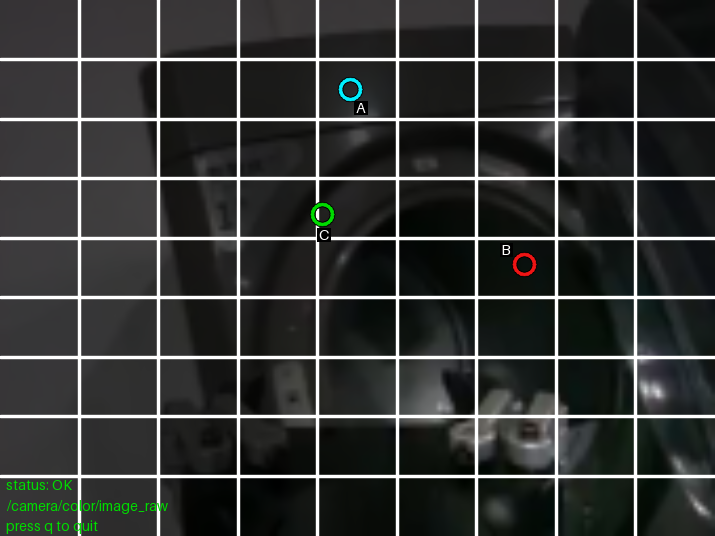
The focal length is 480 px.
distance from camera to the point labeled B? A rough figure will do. 69 cm
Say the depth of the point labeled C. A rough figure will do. 58 cm
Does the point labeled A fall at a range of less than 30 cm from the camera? nope
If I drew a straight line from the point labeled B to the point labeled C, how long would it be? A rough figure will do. 30 cm
